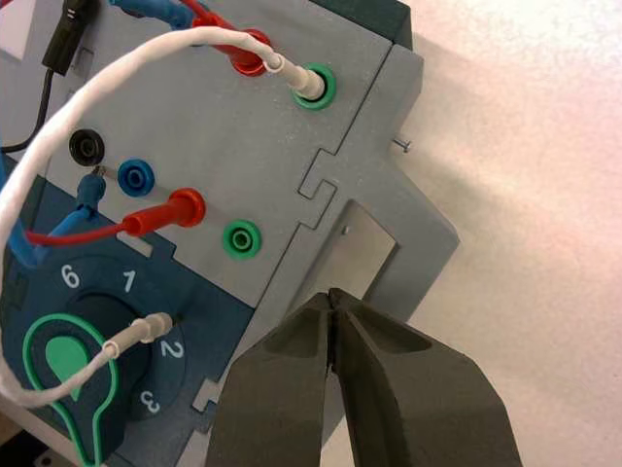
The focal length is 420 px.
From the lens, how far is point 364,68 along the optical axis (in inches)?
4.81

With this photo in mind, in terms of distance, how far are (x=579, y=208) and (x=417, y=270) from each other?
0.358ft

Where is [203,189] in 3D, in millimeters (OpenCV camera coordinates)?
(-37, -15, 142)

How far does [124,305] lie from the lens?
15.7cm

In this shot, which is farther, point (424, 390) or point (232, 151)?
point (232, 151)

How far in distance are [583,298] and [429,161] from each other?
98 millimetres

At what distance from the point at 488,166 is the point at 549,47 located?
0.056m

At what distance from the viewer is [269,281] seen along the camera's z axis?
143mm

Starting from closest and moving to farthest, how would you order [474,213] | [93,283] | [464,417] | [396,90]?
[464,417], [396,90], [93,283], [474,213]

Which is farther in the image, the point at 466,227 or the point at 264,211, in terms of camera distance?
the point at 466,227

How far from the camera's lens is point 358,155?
0.420ft

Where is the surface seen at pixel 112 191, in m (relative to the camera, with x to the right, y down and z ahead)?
(-0.073, -0.015, 0.150)

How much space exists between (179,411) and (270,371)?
10.7cm

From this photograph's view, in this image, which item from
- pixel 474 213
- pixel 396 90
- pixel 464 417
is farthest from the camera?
pixel 474 213

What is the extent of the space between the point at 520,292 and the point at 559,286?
0.017 meters

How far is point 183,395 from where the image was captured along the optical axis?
0.163 meters

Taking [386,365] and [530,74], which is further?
[530,74]

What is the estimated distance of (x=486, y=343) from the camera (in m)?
0.214

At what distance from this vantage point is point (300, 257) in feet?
0.455

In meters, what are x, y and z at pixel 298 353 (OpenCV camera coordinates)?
(-0.003, 0.025, 0.088)

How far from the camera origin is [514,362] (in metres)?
0.213

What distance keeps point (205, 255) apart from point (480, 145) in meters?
0.135

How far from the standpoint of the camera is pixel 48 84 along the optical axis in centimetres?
14.6
